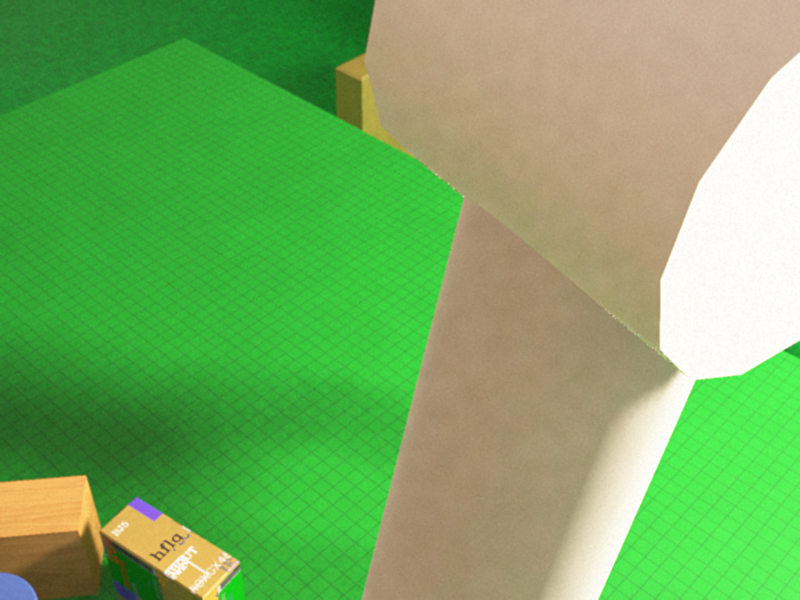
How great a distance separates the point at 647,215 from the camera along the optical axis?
0.203 metres

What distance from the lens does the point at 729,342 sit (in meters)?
0.238

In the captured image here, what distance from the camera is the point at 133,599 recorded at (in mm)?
619

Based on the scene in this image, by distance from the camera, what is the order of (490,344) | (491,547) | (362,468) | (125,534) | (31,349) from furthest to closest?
(31,349)
(362,468)
(125,534)
(491,547)
(490,344)

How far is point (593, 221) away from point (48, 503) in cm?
48.3

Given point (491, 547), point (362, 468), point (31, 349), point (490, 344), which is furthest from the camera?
point (31, 349)

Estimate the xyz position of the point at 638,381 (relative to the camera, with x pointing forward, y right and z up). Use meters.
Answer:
(0.263, 0.060, -0.020)

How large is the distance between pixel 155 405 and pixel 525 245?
55.4 centimetres

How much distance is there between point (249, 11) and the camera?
8.879ft

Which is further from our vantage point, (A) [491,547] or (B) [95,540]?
(B) [95,540]

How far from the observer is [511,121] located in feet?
0.751

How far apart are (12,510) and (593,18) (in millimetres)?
506

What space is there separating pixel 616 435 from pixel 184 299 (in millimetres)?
617

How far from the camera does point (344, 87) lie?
1524 mm

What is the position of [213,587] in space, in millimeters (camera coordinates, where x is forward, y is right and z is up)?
(563, -100, -155)

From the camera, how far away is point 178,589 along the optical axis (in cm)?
56.9

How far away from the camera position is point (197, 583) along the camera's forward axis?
0.564m

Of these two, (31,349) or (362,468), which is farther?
(31,349)

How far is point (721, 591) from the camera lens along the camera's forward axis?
2.113ft

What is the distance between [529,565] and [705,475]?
45.2cm

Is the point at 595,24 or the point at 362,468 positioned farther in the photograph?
the point at 362,468

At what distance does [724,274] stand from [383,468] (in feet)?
1.697

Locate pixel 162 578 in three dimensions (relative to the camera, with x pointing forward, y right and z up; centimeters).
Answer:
(57.4, -13.0, -15.3)
